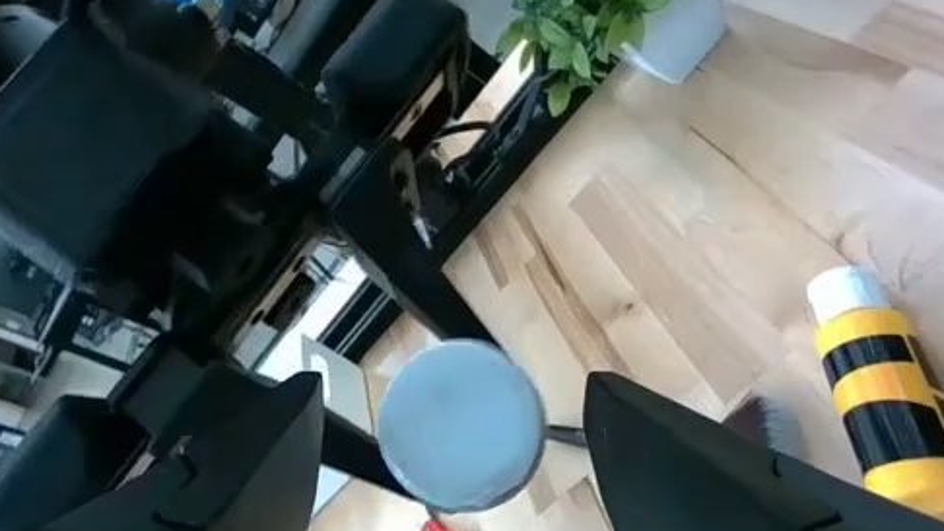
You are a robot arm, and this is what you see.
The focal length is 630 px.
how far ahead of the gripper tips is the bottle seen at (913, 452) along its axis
Around 91 millimetres
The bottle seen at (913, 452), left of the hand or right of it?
Right
